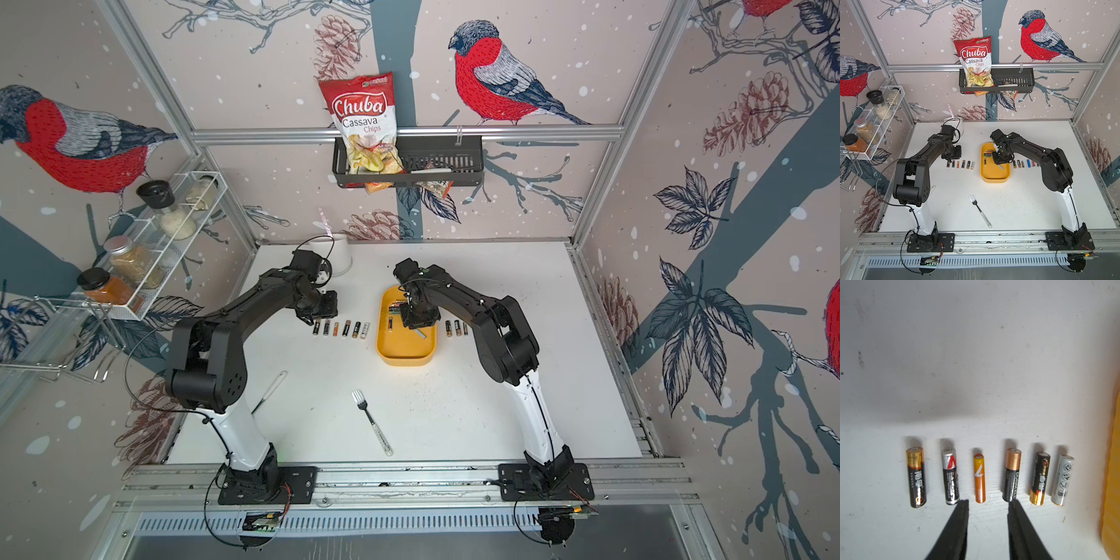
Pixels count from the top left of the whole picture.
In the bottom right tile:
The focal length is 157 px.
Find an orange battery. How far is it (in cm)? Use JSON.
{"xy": [979, 478], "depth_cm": 14.9}
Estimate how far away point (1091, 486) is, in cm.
18.2
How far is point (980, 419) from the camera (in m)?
0.151
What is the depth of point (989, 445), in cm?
15.6
